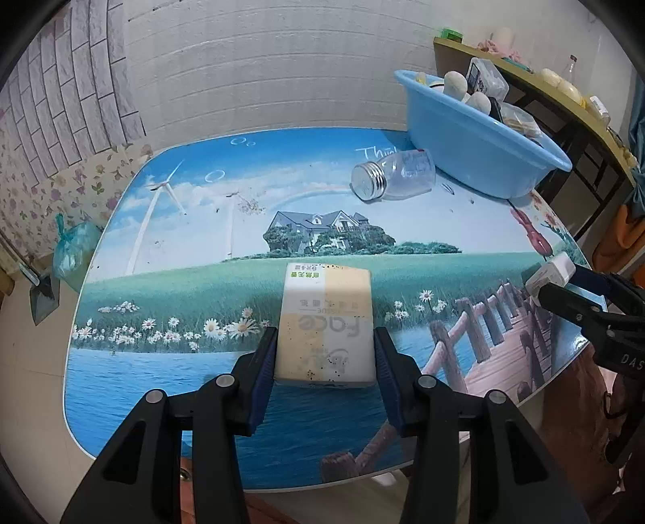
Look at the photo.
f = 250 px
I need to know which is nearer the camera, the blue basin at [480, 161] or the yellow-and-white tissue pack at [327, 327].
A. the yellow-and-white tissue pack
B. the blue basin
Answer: A
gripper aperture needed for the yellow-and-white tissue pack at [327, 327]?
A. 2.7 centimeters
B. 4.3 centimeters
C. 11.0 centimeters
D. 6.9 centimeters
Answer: B
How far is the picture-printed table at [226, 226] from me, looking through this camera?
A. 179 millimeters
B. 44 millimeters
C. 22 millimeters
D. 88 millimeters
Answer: A
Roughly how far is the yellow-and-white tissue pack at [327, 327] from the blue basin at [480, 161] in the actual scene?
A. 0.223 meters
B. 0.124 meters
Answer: A
